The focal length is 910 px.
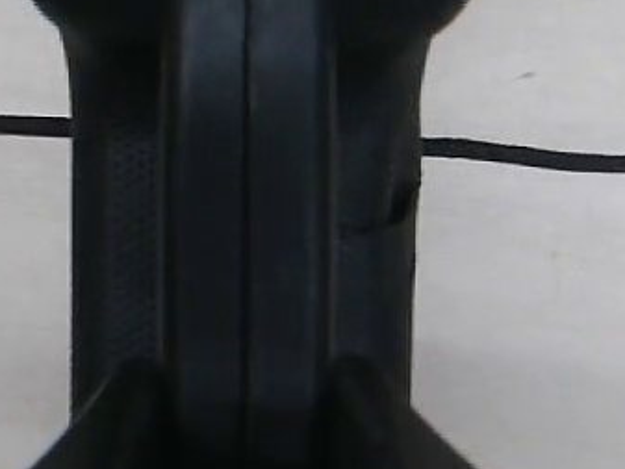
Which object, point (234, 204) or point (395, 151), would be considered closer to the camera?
point (234, 204)

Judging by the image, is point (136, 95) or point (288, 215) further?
point (136, 95)

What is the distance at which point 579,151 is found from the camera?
12.68 inches

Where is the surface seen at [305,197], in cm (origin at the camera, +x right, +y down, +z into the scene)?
(-0.1, -0.4, 10.7)

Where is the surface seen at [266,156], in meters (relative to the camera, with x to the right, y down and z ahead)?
(-0.005, -0.009, 0.106)

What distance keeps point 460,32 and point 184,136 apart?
231 mm

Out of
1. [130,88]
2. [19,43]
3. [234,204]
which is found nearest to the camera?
[234,204]

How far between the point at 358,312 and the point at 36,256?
8.37 inches

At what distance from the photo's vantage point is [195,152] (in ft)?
0.345

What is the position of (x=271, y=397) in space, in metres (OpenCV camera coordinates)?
(-0.005, 0.019, 0.107)

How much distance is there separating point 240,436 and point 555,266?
236 mm

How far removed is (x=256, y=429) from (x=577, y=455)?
0.812 ft

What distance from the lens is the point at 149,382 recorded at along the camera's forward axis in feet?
0.353

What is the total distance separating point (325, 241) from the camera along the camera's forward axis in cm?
10.8

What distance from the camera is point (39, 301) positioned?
0.324m

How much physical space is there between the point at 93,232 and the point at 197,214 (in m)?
0.032

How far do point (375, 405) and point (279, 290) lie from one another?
0.017 m

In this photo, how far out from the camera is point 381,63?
130mm

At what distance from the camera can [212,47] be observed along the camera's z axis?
0.346 ft

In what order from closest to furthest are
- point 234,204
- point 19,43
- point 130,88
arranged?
point 234,204 < point 130,88 < point 19,43

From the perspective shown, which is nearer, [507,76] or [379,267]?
[379,267]

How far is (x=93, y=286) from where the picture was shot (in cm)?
13.1

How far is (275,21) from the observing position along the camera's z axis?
4.19 inches
